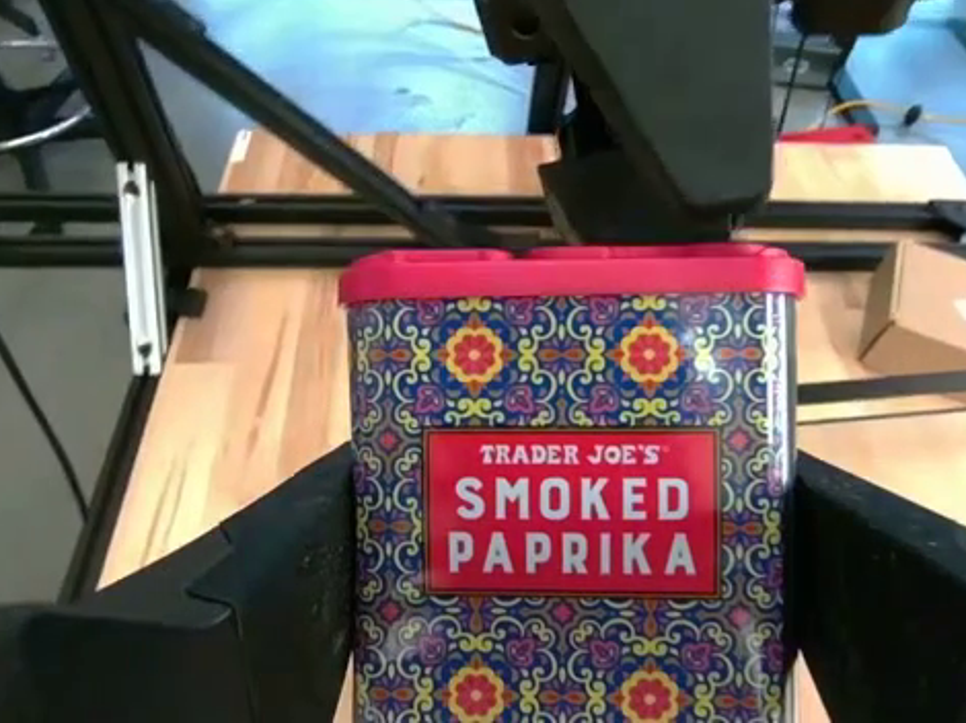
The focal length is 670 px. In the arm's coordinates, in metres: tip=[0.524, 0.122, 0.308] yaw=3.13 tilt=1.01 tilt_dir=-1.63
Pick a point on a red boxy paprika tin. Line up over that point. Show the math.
Red boxy paprika tin: pixel (570, 372)
Going straight down, the gripper lands at: (566, 470)
Gap right in the image ~ -0.004 m
Gap up in the image ~ -0.002 m
Image right, in the arm's axes = (cos(yaw), sin(yaw)) = (cos(3.13), sin(3.13)) = (-1.000, 0.012)
Image up, in the arm's axes = (-sin(yaw), cos(yaw)) = (-0.012, -1.000)
Move = gap right * image right + gap up * image up = -0.004 * (-1.000, 0.012) + (-0.002) * (-0.012, -1.000) = (0.004, 0.002) m
Goal = tip + move = (0.524, 0.122) + (0.004, 0.002) = (0.528, 0.124) m
Distance to move = sqrt(0.004**2 + 0.002**2) = 0.004 m
Lined up before moving (within 0.02 m)? 0.004 < 0.02, so yes
